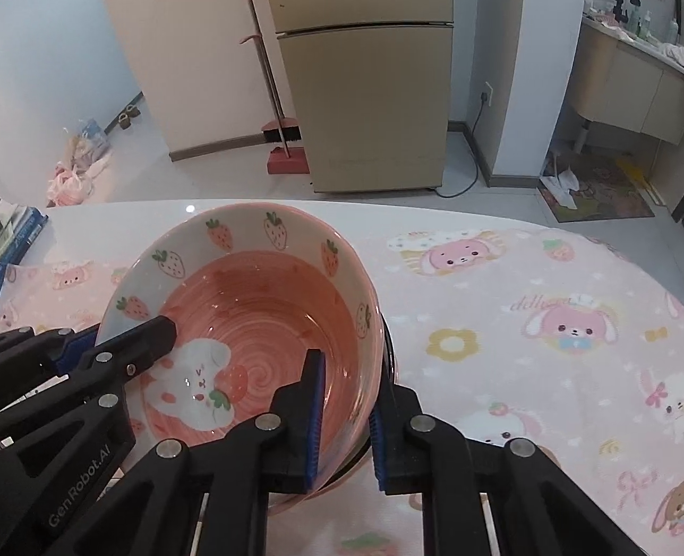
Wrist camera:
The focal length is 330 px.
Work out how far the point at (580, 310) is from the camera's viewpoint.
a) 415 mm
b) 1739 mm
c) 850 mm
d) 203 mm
d
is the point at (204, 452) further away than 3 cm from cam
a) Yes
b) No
a
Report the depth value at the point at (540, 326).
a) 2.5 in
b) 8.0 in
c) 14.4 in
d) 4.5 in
b
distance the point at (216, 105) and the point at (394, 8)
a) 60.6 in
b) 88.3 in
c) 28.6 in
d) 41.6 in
d
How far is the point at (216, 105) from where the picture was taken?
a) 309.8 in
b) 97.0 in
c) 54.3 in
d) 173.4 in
c
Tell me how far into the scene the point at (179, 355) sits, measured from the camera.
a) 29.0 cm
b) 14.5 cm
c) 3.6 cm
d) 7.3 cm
b
